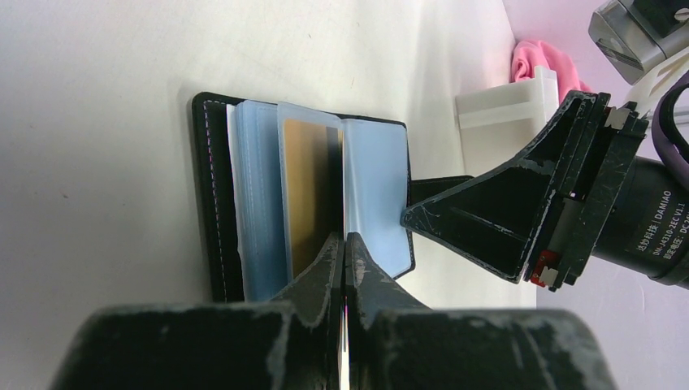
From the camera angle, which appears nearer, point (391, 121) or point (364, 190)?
point (364, 190)

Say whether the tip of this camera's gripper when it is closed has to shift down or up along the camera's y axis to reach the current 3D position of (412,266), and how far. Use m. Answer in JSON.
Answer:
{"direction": "down", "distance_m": 0.031}

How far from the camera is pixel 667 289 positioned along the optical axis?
609mm

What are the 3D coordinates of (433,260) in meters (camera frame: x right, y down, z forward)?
(0.068, 0.053, 0.288)

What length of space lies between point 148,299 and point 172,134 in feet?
0.177

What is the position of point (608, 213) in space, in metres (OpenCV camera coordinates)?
(0.119, 0.008, 0.160)

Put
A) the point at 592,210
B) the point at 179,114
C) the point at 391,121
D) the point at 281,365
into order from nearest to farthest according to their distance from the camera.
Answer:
the point at 281,365, the point at 179,114, the point at 592,210, the point at 391,121

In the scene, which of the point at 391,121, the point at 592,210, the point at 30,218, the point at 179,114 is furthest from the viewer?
the point at 391,121

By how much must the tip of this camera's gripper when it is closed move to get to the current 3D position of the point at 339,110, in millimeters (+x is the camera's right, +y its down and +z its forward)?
(-4, -66, 45)

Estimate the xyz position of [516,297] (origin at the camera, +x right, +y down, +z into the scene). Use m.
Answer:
(0.248, 0.152, 0.521)

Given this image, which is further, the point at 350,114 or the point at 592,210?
the point at 350,114

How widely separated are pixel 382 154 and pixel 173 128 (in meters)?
0.122

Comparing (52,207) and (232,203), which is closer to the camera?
(52,207)

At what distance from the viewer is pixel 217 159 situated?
12.2 cm

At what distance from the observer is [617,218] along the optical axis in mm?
166

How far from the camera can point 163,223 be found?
0.114 metres

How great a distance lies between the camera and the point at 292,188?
13.4 cm

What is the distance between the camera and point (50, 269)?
0.090m

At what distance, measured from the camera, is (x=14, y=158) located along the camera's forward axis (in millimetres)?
85

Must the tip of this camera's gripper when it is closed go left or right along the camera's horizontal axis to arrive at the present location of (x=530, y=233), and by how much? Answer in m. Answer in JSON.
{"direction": "right", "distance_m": 0.095}

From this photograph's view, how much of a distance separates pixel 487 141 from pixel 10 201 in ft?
1.098

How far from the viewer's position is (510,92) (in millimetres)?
313

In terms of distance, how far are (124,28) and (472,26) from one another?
15.57 inches

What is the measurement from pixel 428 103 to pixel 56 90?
9.95 inches

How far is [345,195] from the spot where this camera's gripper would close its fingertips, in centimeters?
3.6

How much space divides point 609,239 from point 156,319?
20.1 cm

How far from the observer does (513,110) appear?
0.312 meters
